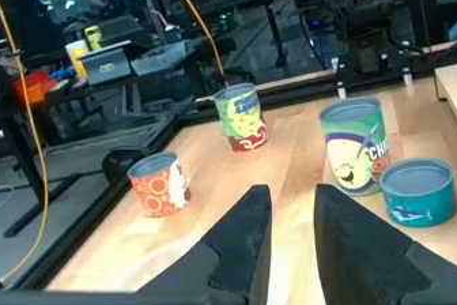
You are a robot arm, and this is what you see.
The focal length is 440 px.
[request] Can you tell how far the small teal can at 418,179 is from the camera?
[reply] 15.8in
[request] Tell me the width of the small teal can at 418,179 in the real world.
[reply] 2.3in
